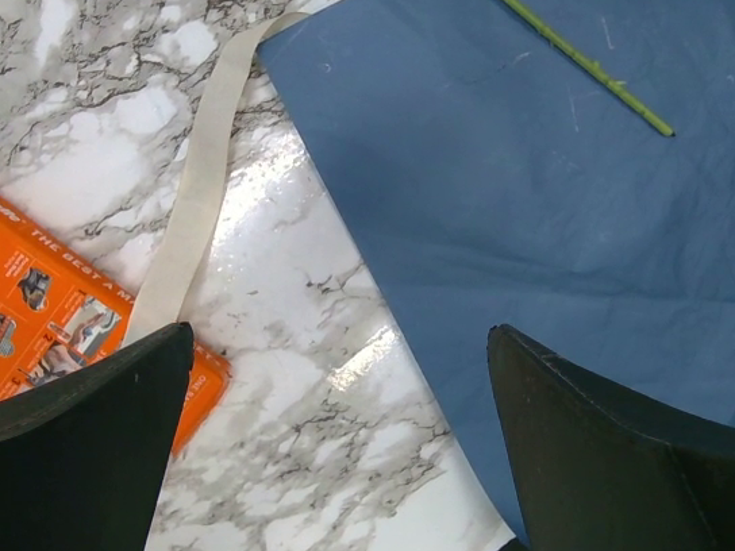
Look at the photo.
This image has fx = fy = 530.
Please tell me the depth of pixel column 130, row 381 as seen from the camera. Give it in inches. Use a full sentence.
Seen from the camera, pixel column 130, row 381 lies at a depth of 4.3 inches.

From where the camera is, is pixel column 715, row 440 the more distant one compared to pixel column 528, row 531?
No

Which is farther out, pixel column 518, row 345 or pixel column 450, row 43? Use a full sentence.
Of pixel column 518, row 345 and pixel column 450, row 43, the one sitting further away is pixel column 450, row 43.

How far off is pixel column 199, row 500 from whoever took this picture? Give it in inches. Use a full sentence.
In camera coordinates, pixel column 199, row 500 has a depth of 13.2 inches.

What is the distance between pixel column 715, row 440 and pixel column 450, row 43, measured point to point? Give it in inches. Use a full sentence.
The distance separating pixel column 715, row 440 and pixel column 450, row 43 is roughly 10.3 inches.

